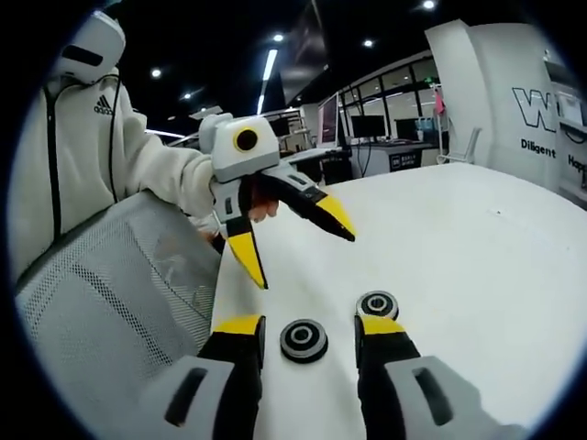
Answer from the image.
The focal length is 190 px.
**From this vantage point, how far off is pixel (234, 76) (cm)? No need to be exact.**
295 cm.

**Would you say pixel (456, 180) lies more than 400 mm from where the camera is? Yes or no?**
Yes.

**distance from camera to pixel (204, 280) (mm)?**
274 mm.

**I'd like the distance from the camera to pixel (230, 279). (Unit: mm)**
277 mm.

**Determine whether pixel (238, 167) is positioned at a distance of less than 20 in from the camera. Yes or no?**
Yes.

